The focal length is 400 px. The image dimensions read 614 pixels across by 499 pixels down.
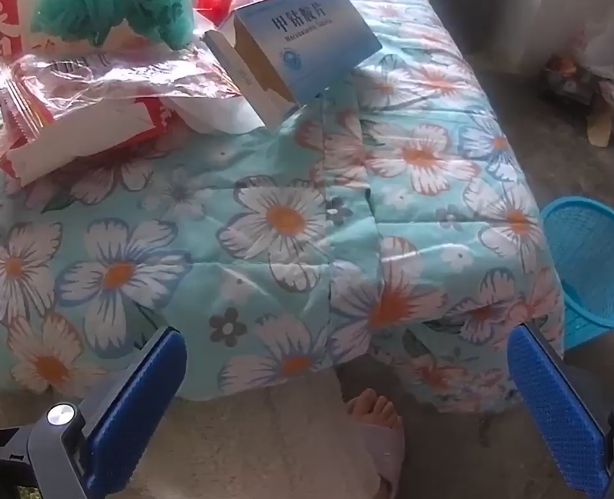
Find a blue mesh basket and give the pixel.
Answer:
(603, 269)

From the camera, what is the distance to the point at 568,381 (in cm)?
7.5

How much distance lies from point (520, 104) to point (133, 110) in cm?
122.6

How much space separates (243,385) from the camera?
0.22m

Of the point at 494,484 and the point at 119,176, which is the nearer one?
the point at 119,176

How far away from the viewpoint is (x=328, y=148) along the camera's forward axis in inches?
10.16

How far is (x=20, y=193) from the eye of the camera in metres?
0.22

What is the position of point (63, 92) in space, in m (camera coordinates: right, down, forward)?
(-0.157, -0.095, 0.201)

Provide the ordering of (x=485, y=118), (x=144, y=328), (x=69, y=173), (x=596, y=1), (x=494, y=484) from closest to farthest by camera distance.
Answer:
(x=144, y=328) < (x=69, y=173) < (x=485, y=118) < (x=494, y=484) < (x=596, y=1)

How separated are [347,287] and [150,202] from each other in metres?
0.12

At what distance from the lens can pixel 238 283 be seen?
0.664ft

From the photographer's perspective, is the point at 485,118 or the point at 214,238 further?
the point at 485,118

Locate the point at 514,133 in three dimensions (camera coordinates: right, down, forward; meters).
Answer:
(0.603, -0.337, 1.004)

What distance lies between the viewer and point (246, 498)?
0.21 meters

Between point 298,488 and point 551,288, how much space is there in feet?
0.73

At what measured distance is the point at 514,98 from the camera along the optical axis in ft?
3.59

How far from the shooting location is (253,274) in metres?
0.20

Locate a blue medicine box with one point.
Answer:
(307, 41)

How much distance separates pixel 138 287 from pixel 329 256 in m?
0.10
